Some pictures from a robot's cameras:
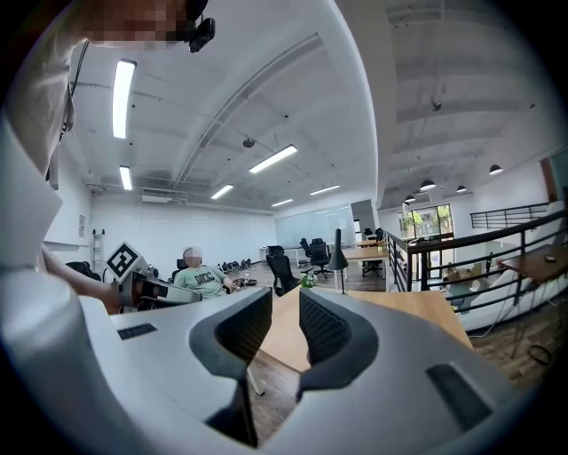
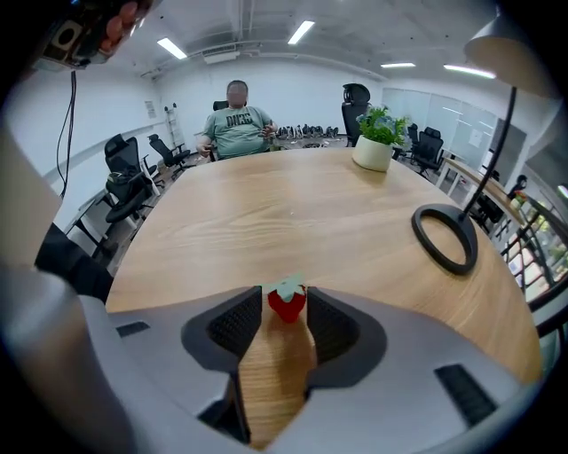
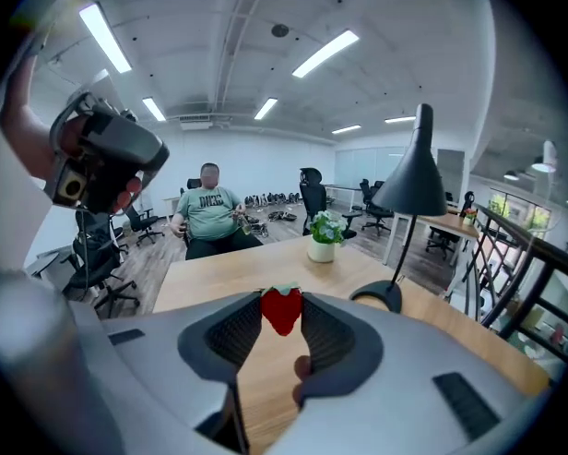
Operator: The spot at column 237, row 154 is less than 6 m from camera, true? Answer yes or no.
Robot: Yes.
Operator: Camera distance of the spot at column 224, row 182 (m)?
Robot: ~4.55 m.
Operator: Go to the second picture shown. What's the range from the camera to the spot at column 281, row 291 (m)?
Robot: ~0.10 m.
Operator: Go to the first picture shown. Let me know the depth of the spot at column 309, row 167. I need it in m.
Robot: ~4.61 m.
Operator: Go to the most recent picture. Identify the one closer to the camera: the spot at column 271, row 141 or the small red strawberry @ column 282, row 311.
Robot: The small red strawberry @ column 282, row 311.
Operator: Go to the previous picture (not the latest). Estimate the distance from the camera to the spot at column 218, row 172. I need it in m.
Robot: ~0.36 m.
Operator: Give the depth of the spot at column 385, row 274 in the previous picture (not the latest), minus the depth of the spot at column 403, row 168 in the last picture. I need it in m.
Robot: -0.07 m.
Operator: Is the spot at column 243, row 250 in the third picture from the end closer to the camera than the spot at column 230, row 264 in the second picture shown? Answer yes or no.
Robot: No.
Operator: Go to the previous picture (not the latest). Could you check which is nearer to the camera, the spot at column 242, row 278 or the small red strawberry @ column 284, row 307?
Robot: The small red strawberry @ column 284, row 307.
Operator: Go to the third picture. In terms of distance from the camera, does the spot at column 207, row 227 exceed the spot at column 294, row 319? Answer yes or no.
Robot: Yes.
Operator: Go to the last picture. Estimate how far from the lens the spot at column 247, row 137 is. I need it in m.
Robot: ~4.45 m.
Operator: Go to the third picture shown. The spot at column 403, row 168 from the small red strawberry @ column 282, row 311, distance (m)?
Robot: ~0.30 m.
